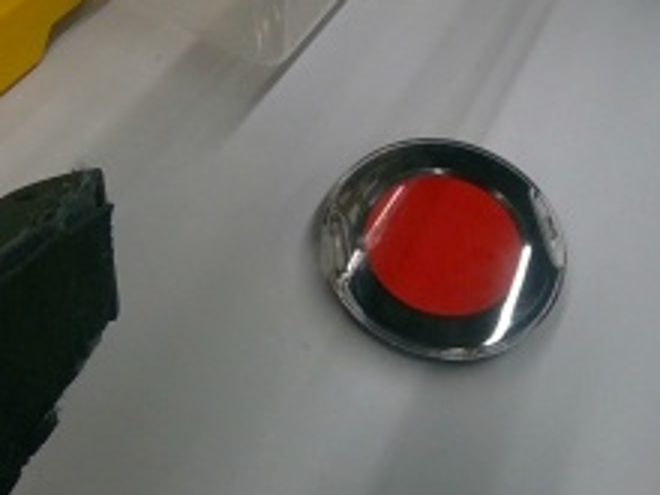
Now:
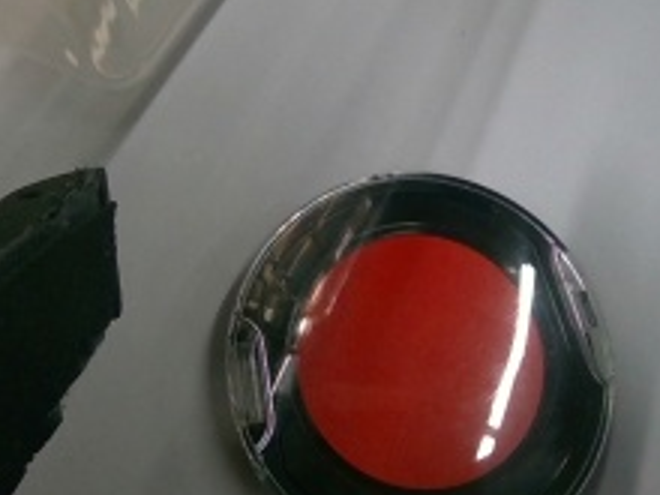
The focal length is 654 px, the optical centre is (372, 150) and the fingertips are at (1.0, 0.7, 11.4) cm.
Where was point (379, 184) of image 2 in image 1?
[420, 144]
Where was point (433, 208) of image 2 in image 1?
[455, 160]
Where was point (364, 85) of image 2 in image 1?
[411, 92]
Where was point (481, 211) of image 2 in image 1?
[487, 166]
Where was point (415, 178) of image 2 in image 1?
[444, 143]
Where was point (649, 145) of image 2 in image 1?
[604, 144]
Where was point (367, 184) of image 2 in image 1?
[413, 144]
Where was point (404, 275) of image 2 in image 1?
[434, 199]
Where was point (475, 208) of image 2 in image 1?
[483, 164]
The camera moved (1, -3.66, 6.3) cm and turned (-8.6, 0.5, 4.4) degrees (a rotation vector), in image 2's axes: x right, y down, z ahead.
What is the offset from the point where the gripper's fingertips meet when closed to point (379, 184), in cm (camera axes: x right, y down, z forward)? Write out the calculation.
Match in image 1: (420, 144)
Lens distortion: small
With the camera's turn undone = (420, 144) rotated by (8.6, -0.5, -4.4) degrees = (410, 42)
Parallax in y = 42 − 184 = -142 px
Pixels from centre = 42 − 150 = -108 px
Depth = (focal length × move down − pixels from centre × move ahead) ÷ parallax = (654 × (-3.66) − (-108) × 6.3) ÷ (-142) = (-2393.64 − (-680.4)) ÷ (-142) = -1713.24 ÷ (-142) = 12.1 cm
Right of the camera = (x − centre x) × depth ÷ focal length = (379 − 372) × 12.1 ÷ 654 = 0.1 cm
Down from the camera = (y − centre y) × depth ÷ focal length = (184 − 150) × 12.1 ÷ 654 = 0.6 cm
From the fingertips = (right, down, depth) − fingertips = (0.1, 0.6, 12.1) − (1.0, 0.7, 11.4) = (-0.9, -0.1, 0.7) cm
Is that point where the fingertips would close? maybe
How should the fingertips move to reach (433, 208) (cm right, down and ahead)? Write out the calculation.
Match in image 1: (455, 160)
Lens distortion: small
With the camera's turn undone = (455, 160) rotated by (8.6, -0.5, -4.4) degrees = (447, 55)
Parallax in y = 55 − 208 = -153 px
Pixels from centre = 55 − 150 = -95 px
Depth = (focal length × move down − pixels from centre × move ahead) ÷ parallax = (654 × (-3.66) − (-95) × 6.3) ÷ (-153) = (-2393.64 − (-598.5)) ÷ (-153) = -1795.14 ÷ (-153) = 11.7 cm
Right of the camera = (x − centre x) × depth ÷ focal length = (433 − 372) × 11.7 ÷ 654 = 1.1 cm
Down from the camera = (y − centre y) × depth ÷ focal length = (208 − 150) × 11.7 ÷ 654 = 1.0 cm
From the fingertips = (right, down, depth) − fingertips = (1.1, 1.0, 11.7) − (1.0, 0.7, 11.4) = (0.1, 0.3, 0.3) cm
Is that point where the fingertips would close? yes
